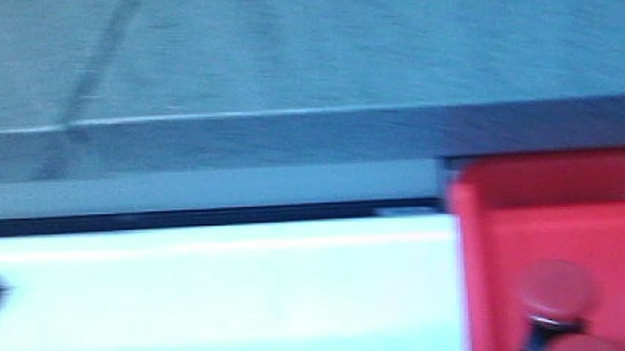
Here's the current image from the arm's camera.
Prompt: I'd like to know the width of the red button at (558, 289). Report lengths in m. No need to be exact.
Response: Something like 0.04 m.

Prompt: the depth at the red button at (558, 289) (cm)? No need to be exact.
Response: Around 35 cm.

